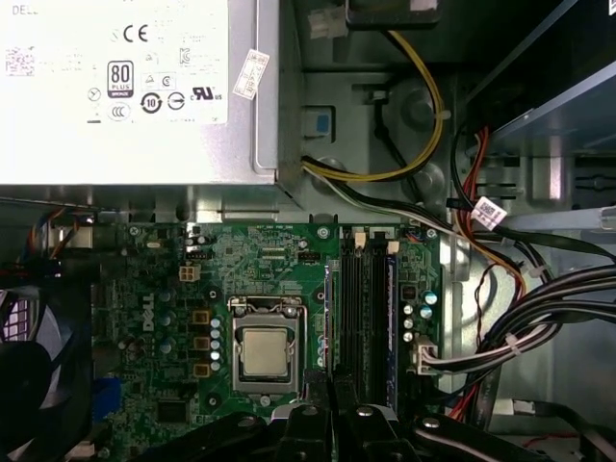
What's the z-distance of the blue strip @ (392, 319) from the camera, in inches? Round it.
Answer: 10 in
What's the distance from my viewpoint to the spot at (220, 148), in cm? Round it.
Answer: 12 cm
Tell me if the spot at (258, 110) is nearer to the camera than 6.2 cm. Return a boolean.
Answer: false
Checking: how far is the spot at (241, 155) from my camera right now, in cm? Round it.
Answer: 12 cm
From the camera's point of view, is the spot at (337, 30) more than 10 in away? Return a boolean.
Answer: false
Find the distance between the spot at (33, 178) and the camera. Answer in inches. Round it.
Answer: 5 in
